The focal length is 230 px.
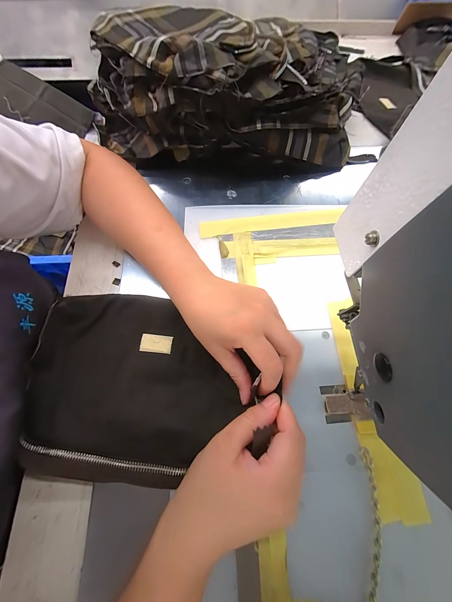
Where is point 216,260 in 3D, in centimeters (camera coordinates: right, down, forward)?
(-1.2, -5.2, 29.6)

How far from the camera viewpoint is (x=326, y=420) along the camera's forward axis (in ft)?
0.77

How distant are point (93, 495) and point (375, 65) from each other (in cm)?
79.4

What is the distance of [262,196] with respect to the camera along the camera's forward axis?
328mm

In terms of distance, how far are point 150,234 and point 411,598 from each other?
1.247 ft

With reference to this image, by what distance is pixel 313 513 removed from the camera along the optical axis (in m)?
0.21

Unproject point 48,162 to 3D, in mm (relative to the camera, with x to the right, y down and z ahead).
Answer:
(-175, -138, 231)

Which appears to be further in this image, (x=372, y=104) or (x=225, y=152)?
(x=372, y=104)

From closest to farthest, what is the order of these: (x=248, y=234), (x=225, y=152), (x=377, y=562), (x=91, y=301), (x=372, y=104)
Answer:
(x=377, y=562) < (x=91, y=301) < (x=248, y=234) < (x=225, y=152) < (x=372, y=104)

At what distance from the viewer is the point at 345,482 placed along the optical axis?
218 millimetres

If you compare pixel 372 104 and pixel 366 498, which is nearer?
pixel 366 498

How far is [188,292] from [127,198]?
0.432ft

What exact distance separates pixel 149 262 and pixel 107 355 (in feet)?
0.35

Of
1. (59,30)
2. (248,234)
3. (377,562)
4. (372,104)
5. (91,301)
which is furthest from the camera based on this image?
(59,30)

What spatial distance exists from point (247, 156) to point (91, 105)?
478 millimetres

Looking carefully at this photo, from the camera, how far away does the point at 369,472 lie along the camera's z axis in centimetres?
21.4

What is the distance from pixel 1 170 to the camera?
0.678 feet

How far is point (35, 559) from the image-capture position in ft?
0.69

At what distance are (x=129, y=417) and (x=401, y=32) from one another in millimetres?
918

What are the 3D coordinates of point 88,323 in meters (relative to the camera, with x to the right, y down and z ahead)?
(-0.152, 0.024, 0.268)

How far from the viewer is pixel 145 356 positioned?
0.814 ft

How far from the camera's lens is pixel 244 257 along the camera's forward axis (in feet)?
0.96

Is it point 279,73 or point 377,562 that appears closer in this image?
point 377,562
